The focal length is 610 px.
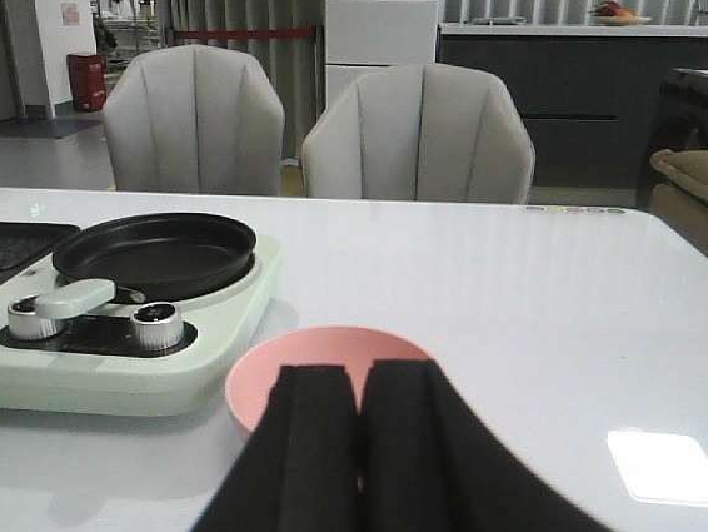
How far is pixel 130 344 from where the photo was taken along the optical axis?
1.329ft

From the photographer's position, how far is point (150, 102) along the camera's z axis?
1.71m

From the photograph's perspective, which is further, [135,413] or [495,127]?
[495,127]

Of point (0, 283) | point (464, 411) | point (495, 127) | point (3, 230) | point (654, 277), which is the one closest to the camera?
point (464, 411)

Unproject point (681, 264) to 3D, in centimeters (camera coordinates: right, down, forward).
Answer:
(36.8, -0.2, 70.5)

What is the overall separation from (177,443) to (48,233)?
0.31 meters

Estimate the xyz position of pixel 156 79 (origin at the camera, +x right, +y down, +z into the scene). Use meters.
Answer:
(-0.554, -0.525, 1.713)

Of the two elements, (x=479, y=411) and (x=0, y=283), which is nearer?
(x=479, y=411)

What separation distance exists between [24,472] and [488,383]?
32.2cm

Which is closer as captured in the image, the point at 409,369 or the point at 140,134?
the point at 409,369

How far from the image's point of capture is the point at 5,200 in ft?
2.91

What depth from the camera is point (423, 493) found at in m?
0.08

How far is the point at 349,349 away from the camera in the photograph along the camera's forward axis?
1.401 feet

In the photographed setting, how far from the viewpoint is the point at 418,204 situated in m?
0.90

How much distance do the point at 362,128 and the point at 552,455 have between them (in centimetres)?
102.2

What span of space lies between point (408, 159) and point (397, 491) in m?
1.30

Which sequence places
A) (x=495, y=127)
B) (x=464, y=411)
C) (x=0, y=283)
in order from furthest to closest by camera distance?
(x=495, y=127)
(x=0, y=283)
(x=464, y=411)

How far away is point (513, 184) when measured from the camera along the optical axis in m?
1.22

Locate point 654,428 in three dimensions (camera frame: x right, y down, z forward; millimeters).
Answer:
(206, 111, 434)

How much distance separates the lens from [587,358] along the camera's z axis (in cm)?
51.8

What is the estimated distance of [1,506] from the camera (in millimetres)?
357

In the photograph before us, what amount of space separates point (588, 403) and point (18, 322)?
0.40 m
